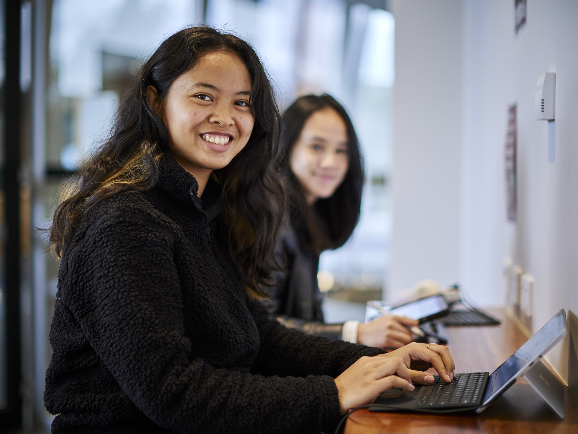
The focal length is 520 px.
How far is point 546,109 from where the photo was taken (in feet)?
3.89

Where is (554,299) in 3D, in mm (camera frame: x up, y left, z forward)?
(-188, -609, 1200)

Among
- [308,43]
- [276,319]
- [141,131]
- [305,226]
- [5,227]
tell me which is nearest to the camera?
[141,131]

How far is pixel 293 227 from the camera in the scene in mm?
2020

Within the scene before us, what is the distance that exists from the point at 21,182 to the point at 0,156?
0.57ft

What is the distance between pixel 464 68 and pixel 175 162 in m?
2.18

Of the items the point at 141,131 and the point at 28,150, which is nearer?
the point at 141,131

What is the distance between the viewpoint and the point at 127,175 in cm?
106

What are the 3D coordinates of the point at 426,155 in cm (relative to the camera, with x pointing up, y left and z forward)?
(34, -76, 288)

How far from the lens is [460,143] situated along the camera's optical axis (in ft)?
9.30

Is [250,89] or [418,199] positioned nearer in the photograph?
[250,89]

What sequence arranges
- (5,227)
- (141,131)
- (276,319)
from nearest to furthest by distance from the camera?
(141,131), (276,319), (5,227)

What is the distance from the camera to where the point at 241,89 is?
1201 mm

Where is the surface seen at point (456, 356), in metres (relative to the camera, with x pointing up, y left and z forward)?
(-0.35, -0.42, 1.30)

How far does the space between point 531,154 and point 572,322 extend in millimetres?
529

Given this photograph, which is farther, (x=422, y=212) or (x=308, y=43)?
(x=308, y=43)

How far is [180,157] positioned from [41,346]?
2.41m

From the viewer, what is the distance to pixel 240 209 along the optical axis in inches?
54.4

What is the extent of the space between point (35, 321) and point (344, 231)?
2021 mm

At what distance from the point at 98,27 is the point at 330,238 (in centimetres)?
229

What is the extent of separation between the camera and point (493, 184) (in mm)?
2072

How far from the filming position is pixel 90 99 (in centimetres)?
333

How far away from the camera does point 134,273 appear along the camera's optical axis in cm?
88
